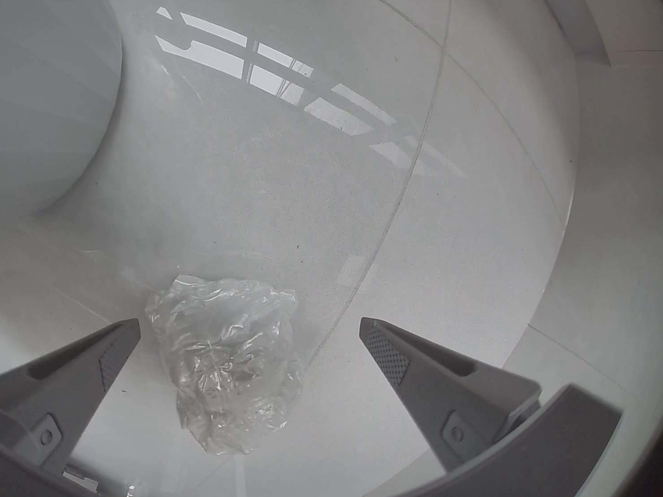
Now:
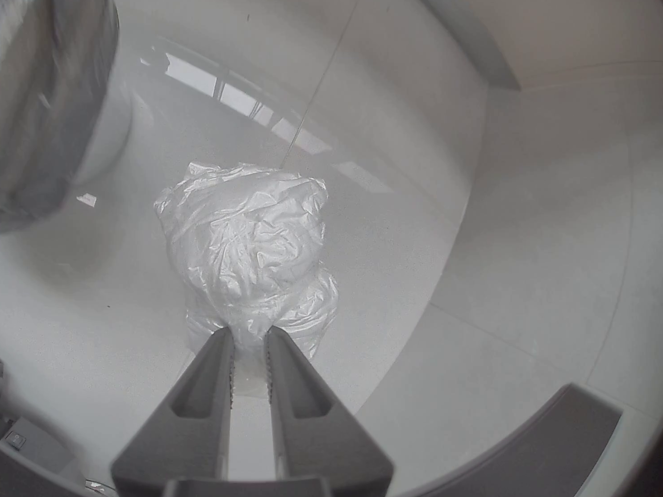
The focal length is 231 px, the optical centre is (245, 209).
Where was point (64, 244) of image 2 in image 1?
[41, 300]
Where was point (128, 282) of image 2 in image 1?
[152, 361]
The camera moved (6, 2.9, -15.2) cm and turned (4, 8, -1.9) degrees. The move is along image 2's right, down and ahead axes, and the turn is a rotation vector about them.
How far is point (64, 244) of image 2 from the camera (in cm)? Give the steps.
Match in image 1: (41, 300)
Lens distortion: too large to triangulate
Depth by eye ~ 26.5 cm
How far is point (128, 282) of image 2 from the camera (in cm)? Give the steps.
Match in image 1: (152, 361)
Lens distortion: too large to triangulate
Depth by eye ~ 29.0 cm
